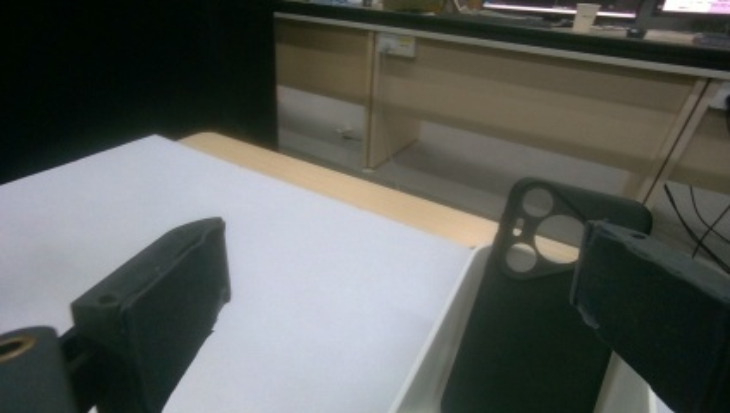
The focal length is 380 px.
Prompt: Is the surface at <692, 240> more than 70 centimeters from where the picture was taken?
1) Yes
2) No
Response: 1

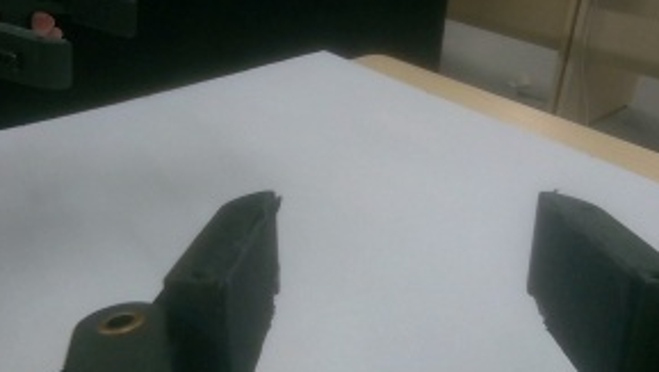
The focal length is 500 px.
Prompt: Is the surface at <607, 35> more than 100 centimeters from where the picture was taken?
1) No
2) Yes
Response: 2

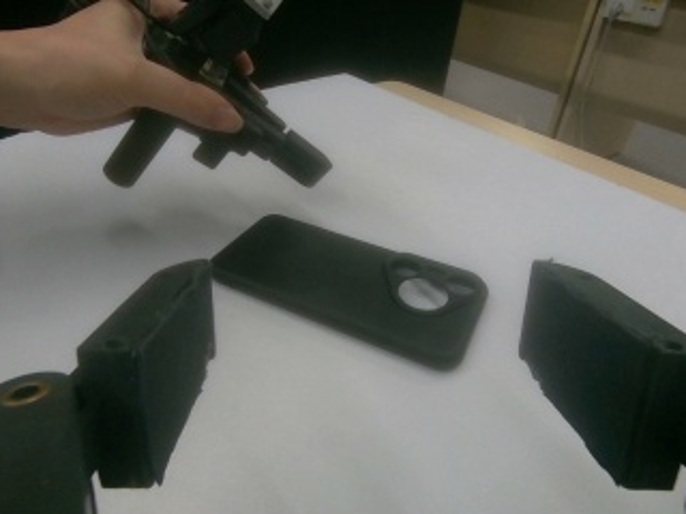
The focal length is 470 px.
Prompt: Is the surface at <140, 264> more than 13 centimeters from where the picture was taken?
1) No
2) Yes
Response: 2

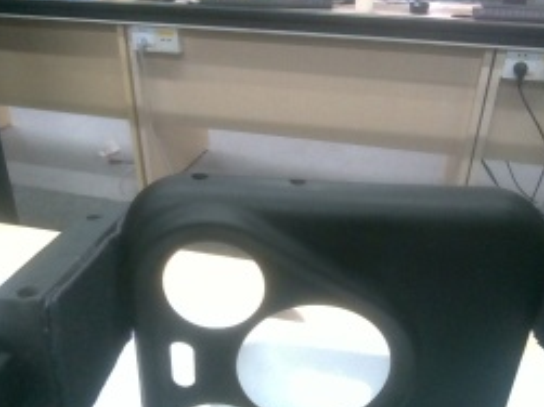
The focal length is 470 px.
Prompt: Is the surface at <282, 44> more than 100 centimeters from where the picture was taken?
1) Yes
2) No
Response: 1

